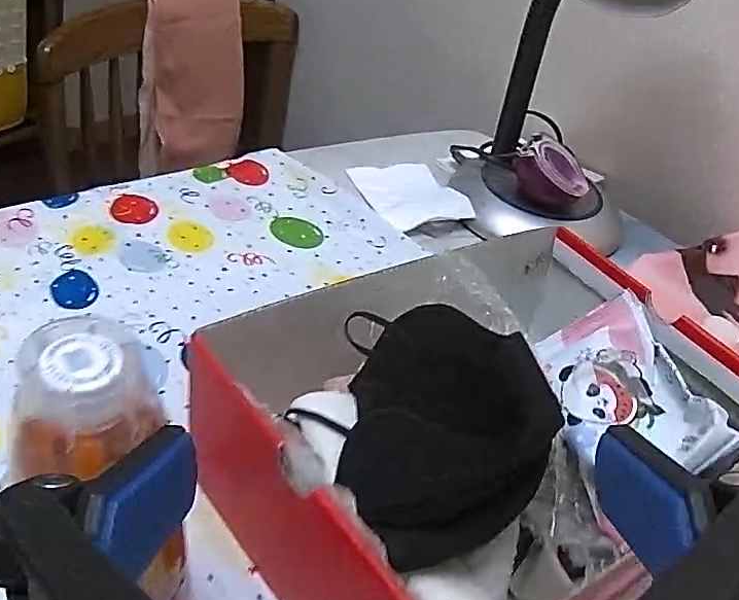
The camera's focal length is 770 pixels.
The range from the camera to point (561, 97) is 33.3 in.
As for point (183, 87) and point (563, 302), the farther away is point (183, 87).
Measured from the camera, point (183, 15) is 40.6 in away.
